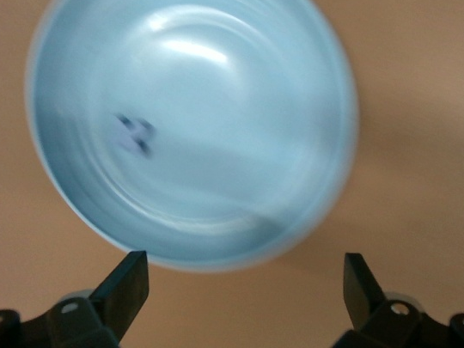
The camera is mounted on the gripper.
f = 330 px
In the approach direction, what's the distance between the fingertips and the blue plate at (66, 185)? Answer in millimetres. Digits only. 58
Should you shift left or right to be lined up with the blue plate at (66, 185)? left
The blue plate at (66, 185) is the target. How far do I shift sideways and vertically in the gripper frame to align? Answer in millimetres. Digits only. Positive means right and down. [-123, -31]
